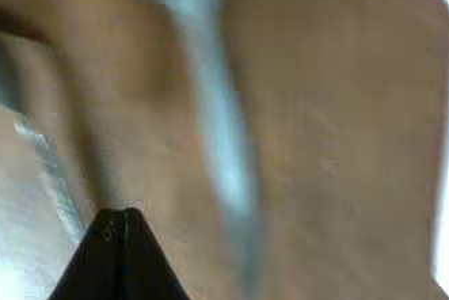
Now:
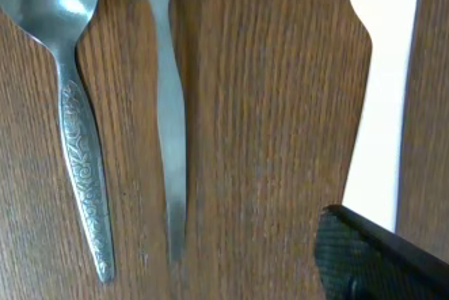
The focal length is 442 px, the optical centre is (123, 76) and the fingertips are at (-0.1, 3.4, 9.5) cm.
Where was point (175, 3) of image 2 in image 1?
[217, 12]
